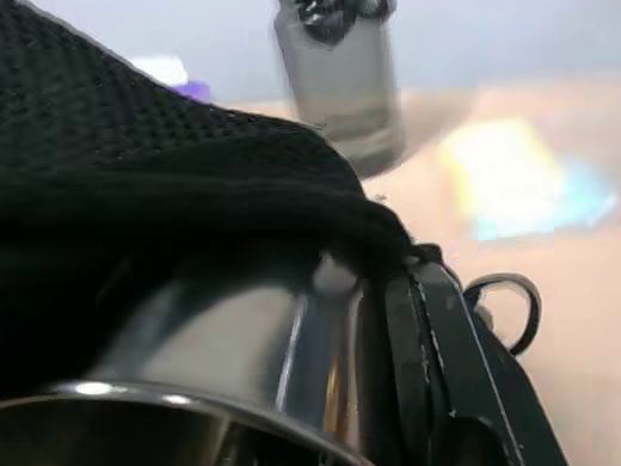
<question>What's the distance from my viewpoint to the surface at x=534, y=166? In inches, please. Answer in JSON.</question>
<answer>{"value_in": 11.3}</answer>
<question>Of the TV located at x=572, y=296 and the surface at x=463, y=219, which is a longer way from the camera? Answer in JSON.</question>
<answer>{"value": null}</answer>
